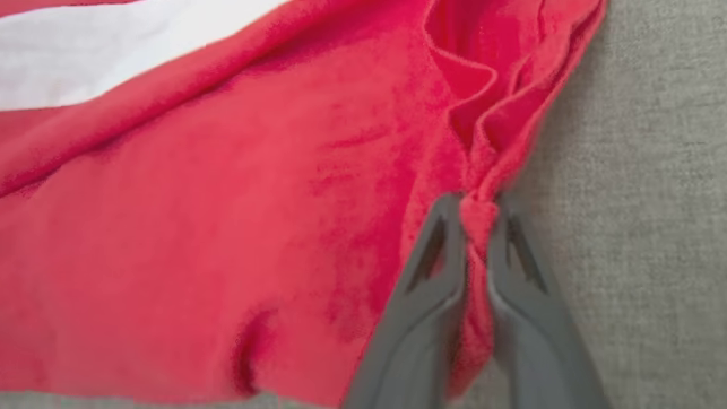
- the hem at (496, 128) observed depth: 11 centimeters.
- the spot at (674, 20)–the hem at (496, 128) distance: 6 centimeters.
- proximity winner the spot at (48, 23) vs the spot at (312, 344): The spot at (312, 344).
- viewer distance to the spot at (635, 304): 10 centimeters.
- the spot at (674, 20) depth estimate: 12 centimeters.
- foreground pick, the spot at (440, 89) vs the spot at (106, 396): The spot at (440, 89).
